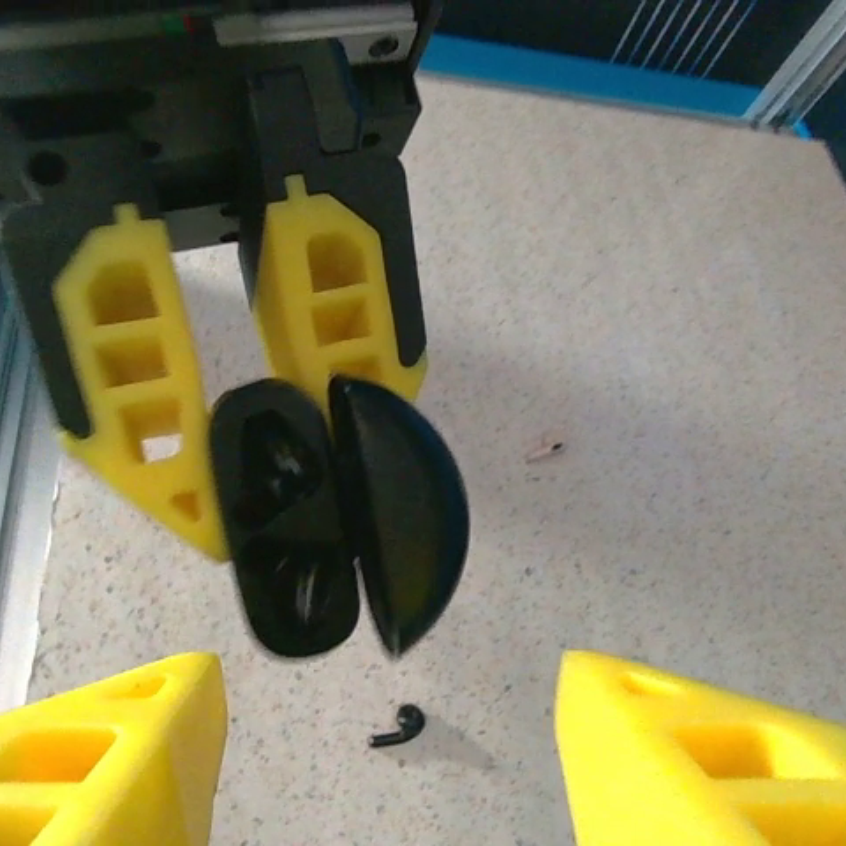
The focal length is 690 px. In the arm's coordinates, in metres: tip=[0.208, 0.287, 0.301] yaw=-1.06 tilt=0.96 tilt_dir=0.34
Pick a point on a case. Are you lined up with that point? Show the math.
Case: pixel (286, 529)
Spot straight below the gripper: (249, 761)
Error right in the picture ≈ -0.014 m, after correcting for the viewing angle (in raw pixels, the point is right of the landing spot)
Error up in the picture ≈ 0.026 m
Picture right, in the arm's axes = (cos(yaw), sin(yaw)) = (cos(-1.06), sin(-1.06)) = (0.489, -0.872)
Picture up, in the arm's axes = (-sin(yaw), cos(yaw)) = (0.872, 0.489)
Move = error right * picture right + error up * picture up = -0.014 * (0.489, -0.872) + 0.026 * (0.872, 0.489) = (0.016, 0.025) m
New position = tip + move = (0.208, 0.287) + (0.016, 0.025) = (0.224, 0.312) m
Length of the move = sqrt(0.016^2 + 0.025^2) = 0.030 m
Lined up (within 0.02 m)? 0.030 >= 0.02, so no
